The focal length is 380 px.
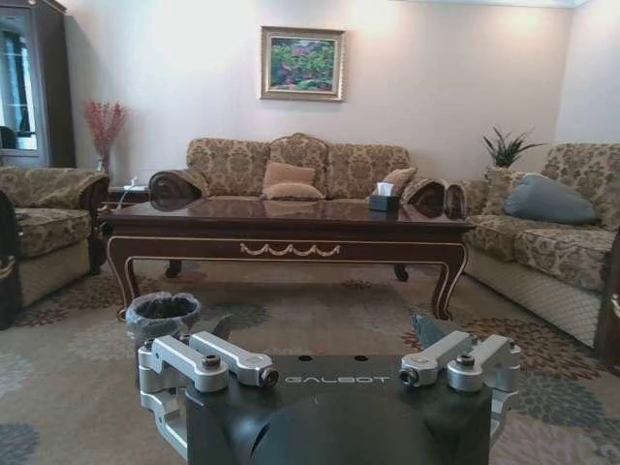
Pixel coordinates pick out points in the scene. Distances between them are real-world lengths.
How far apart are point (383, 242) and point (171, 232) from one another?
0.973 meters

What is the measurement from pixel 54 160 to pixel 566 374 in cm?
398.2

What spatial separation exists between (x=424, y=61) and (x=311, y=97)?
3.822 ft

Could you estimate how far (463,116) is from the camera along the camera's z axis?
3.796m

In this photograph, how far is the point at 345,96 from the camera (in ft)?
12.223

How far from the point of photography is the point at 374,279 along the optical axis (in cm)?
259.3

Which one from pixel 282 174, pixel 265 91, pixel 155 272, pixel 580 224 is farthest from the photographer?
pixel 265 91

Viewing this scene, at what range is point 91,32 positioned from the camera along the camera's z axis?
3.525m

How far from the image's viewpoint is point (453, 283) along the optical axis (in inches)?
71.73

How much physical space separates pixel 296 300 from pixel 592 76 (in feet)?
11.481

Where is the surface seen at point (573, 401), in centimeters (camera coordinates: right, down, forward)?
(90.5, 56.1, 126.9)

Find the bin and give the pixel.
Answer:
[163,314]

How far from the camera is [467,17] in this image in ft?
11.948

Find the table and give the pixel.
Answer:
(292, 228)

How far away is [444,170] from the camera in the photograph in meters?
3.879

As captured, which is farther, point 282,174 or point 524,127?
point 524,127

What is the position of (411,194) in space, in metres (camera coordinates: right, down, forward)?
(0.836, -0.326, 2.987)

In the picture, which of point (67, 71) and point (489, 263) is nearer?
point (489, 263)

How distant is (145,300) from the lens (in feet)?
4.385
